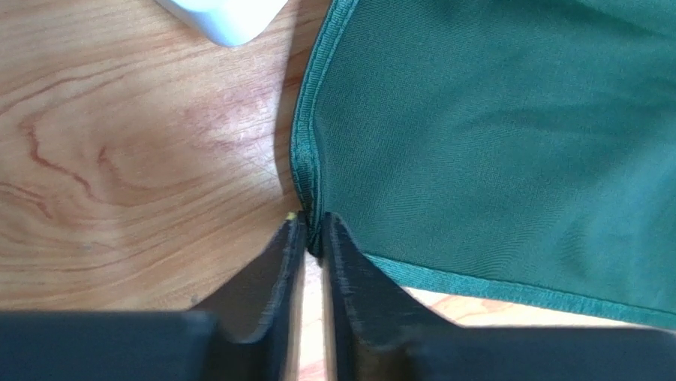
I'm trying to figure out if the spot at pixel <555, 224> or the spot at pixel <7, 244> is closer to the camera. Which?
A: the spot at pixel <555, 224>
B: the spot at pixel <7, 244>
B
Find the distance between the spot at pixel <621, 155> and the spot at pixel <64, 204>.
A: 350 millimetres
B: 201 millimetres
B
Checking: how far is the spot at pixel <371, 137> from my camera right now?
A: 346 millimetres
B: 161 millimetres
B
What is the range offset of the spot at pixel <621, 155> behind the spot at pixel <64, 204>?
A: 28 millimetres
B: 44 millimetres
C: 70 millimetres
C
